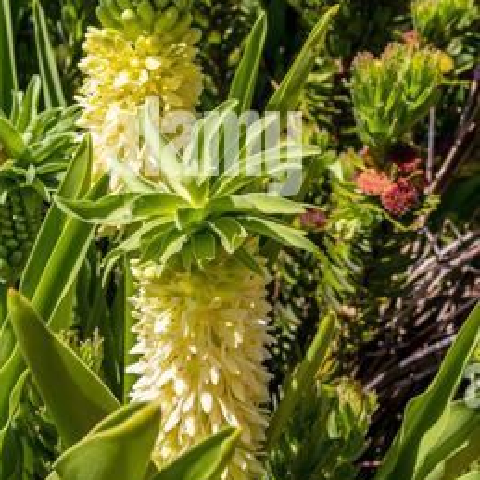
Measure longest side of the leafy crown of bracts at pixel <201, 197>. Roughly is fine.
17 centimeters
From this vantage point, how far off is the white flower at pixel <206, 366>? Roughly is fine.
109 centimeters
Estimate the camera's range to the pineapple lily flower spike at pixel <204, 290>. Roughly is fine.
107 centimeters
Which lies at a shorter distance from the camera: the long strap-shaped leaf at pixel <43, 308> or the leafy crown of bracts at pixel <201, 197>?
the leafy crown of bracts
